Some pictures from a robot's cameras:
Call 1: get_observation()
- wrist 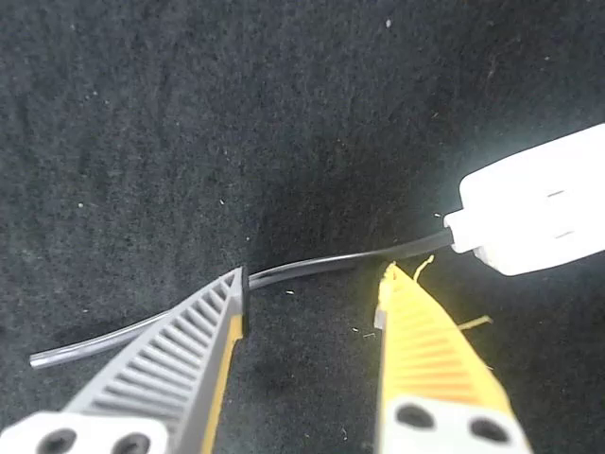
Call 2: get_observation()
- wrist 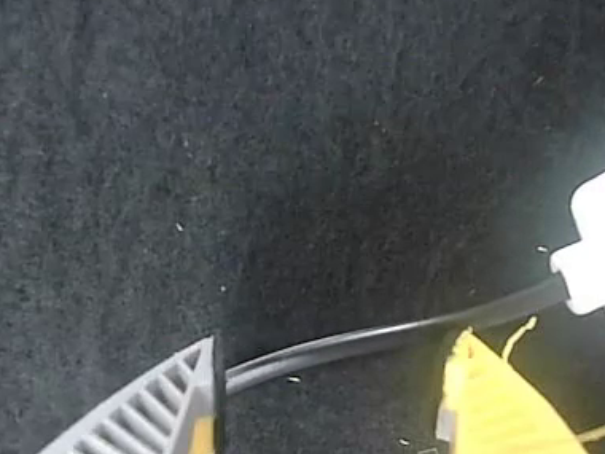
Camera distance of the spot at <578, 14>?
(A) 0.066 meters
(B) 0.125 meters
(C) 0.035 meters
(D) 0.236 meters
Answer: B
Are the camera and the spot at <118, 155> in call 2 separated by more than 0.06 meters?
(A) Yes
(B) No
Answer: A
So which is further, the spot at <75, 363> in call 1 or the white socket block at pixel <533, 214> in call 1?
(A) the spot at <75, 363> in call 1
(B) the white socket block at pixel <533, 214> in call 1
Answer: A
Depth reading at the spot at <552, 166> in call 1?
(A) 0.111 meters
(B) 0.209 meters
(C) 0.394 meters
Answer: A
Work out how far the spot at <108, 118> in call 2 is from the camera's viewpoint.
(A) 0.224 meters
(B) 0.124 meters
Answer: B
